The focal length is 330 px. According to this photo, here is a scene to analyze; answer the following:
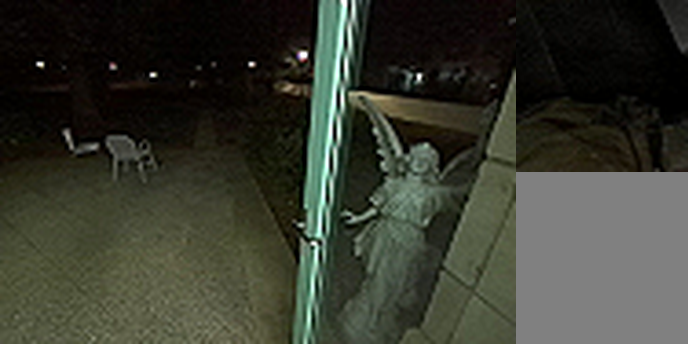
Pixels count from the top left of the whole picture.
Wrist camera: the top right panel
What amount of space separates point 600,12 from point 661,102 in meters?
0.157

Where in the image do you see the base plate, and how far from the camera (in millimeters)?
(596,23), 476 millimeters

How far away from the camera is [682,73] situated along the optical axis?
1.605ft

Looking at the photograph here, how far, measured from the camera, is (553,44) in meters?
0.453

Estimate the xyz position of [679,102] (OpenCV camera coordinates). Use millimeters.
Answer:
(105, 22, 472)

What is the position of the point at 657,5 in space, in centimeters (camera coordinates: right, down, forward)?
(8.2, -12.2, 50.1)

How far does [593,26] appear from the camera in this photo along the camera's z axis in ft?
1.551

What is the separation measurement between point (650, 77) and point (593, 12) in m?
0.125

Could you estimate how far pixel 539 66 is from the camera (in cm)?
42.5

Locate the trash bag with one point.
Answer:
(550, 170)

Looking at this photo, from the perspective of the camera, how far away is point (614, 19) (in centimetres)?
48.5

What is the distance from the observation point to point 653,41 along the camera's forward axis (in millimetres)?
493

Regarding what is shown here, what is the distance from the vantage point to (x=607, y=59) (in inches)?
18.32

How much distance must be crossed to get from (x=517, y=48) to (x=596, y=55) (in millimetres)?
111

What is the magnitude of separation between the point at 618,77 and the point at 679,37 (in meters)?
0.116

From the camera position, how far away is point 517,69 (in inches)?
16.39
